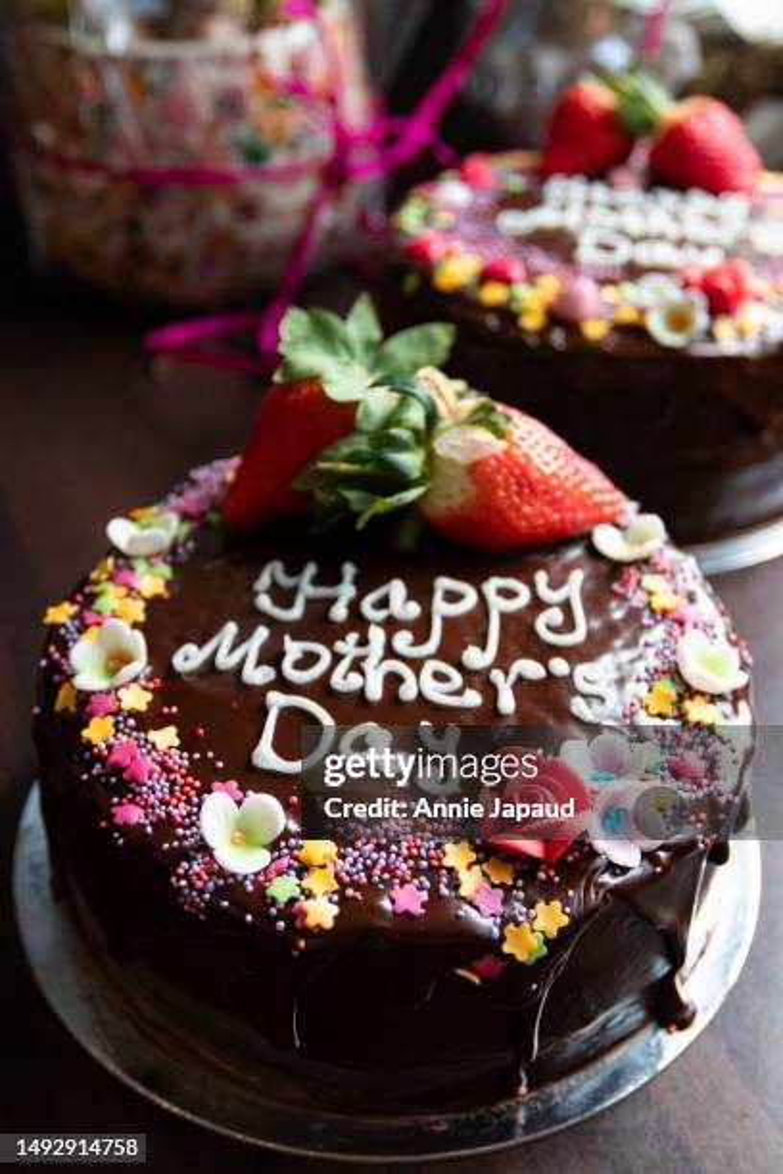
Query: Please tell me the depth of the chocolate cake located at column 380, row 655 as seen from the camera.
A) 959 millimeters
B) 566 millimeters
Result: B
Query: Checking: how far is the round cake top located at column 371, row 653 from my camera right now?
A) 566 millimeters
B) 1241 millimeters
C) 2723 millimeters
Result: A
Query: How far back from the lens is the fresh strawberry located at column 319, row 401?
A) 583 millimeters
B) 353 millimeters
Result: A
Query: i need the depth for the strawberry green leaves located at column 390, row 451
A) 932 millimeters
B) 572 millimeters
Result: B
